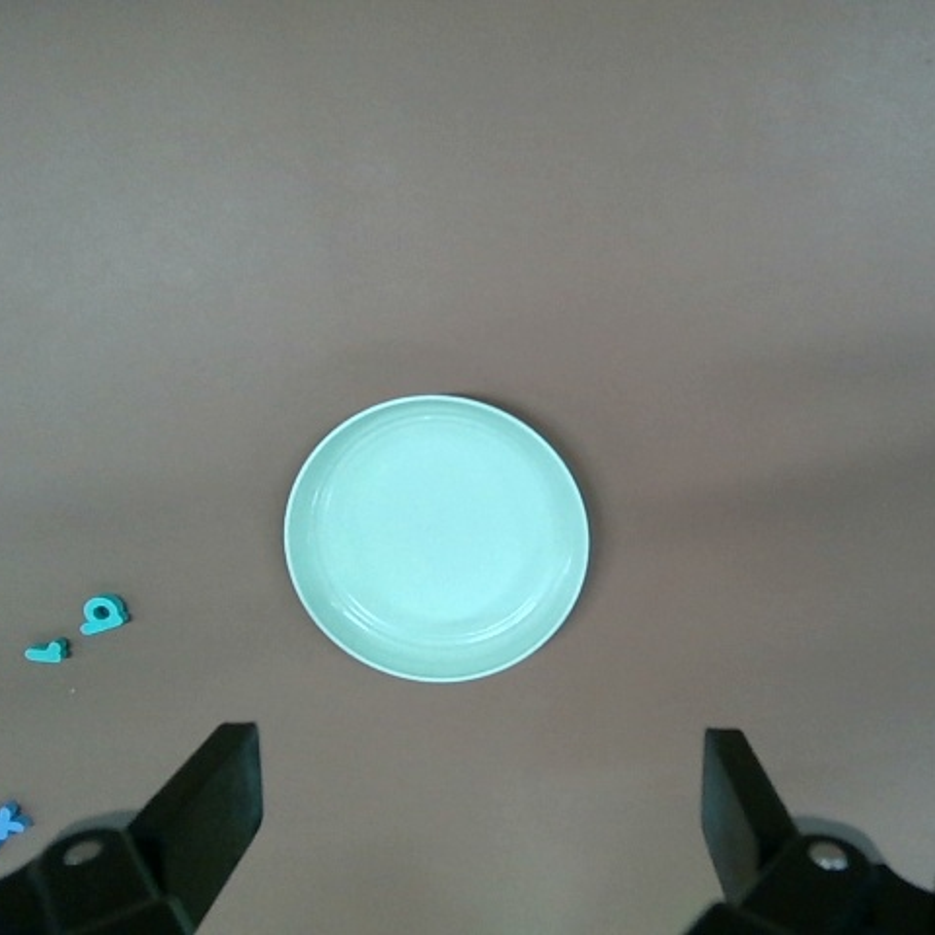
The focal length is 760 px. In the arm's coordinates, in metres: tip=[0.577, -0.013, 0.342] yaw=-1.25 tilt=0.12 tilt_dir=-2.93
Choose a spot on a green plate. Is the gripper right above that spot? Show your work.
Green plate: at (439, 540)
Where the gripper would land: (522, 445)
Error right in the picture ≈ -0.058 m
Error up in the picture ≈ -0.067 m
Picture right, in the arm's axes = (cos(yaw), sin(yaw)) = (cos(-1.25), sin(-1.25)) = (0.315, -0.949)
Picture up, in the arm's axes = (-sin(yaw), cos(yaw)) = (0.949, 0.315)
Move = error right * picture right + error up * picture up = -0.058 * (0.315, -0.949) + (-0.067) * (0.949, 0.315) = (-0.082, 0.034) m
Target = tip + move = (0.577, -0.013) + (-0.082, 0.034) = (0.495, 0.021) m
Length of the move = sqrt((-0.082)^2 + 0.034^2) = 0.089 m
Lined up (within 0.02 m)? 0.089 >= 0.02, so no
